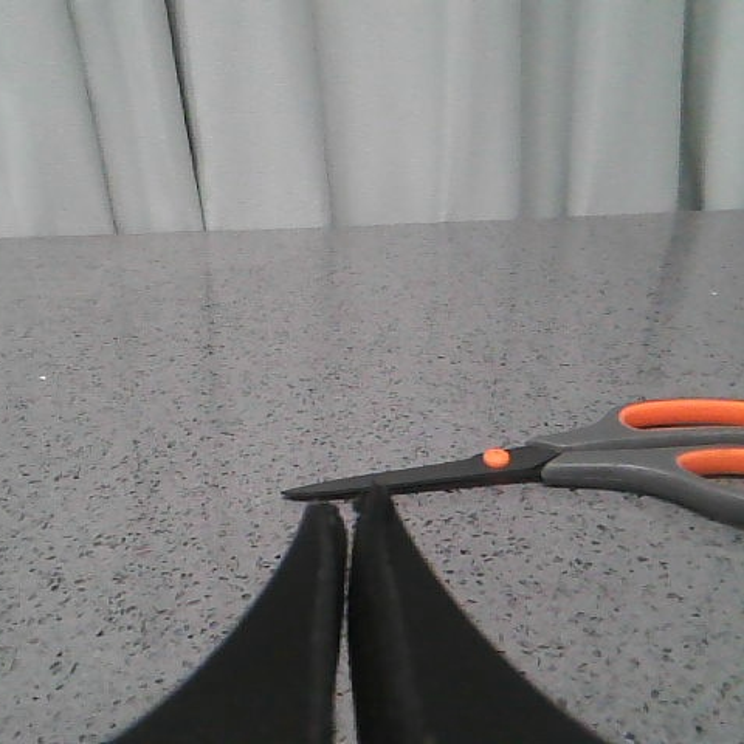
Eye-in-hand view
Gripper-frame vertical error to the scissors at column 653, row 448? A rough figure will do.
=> 7 centimeters down
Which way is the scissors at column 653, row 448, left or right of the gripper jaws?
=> Right
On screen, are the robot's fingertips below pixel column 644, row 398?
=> Yes
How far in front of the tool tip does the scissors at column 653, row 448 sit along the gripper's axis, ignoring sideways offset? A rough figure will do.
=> 17 centimeters
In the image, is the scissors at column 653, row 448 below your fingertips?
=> No
